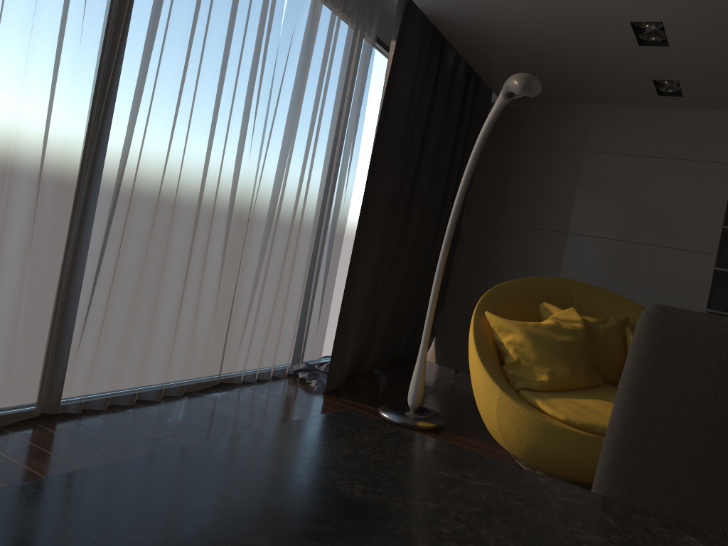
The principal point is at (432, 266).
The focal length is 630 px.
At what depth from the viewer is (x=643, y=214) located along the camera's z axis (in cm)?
499

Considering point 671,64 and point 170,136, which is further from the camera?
point 671,64

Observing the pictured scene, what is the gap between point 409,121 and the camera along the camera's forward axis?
14.4 ft

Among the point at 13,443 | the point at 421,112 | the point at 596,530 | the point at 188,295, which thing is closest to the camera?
the point at 596,530

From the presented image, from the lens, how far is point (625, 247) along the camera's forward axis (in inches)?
198

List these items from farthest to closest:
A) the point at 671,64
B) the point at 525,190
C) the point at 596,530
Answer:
the point at 525,190 > the point at 671,64 > the point at 596,530

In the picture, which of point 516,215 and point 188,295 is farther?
point 516,215

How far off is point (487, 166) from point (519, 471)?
525 centimetres

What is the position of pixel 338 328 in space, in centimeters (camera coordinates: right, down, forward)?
(-60, 39, 397)

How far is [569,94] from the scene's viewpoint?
5.13m

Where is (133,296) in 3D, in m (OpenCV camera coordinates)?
(-1.37, 0.14, 2.86)

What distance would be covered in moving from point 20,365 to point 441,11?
2.98 metres

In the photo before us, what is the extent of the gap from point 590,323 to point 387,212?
1548 mm

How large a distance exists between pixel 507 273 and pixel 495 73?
1.70m

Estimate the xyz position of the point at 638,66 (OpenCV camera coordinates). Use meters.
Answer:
(1.38, -1.35, 4.21)

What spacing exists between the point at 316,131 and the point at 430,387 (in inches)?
81.6

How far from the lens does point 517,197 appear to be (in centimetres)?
556

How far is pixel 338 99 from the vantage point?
4.12 meters

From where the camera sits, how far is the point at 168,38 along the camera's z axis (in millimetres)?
2868

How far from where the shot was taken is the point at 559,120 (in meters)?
5.40

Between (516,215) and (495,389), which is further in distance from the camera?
(516,215)

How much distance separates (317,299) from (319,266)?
0.24 meters

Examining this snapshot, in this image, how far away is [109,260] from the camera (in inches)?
108
